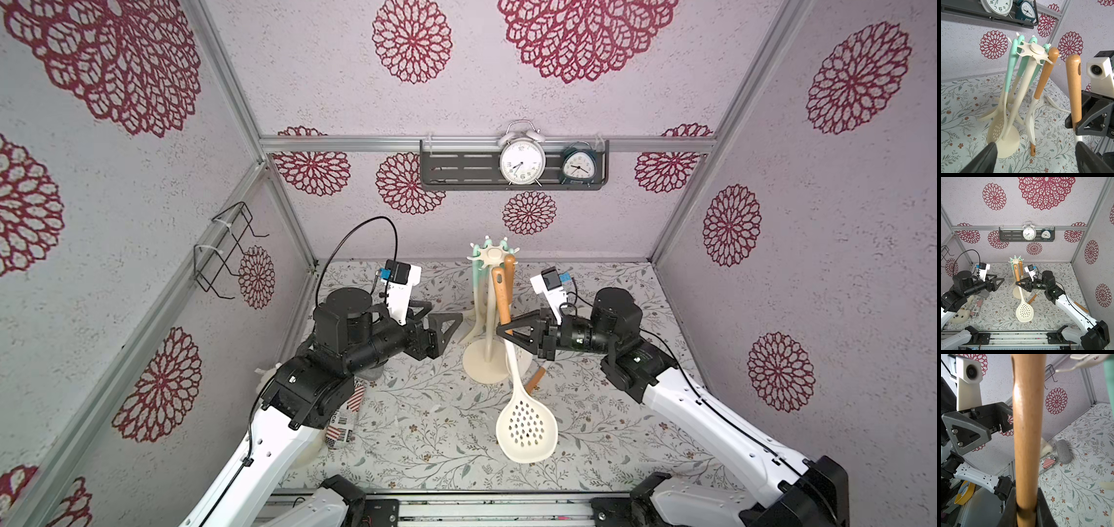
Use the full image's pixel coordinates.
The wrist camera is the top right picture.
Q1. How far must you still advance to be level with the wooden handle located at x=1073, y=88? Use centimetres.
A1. Approx. 6.6 centimetres.

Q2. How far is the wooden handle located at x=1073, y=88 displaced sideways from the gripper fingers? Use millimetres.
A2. 49 millimetres right.

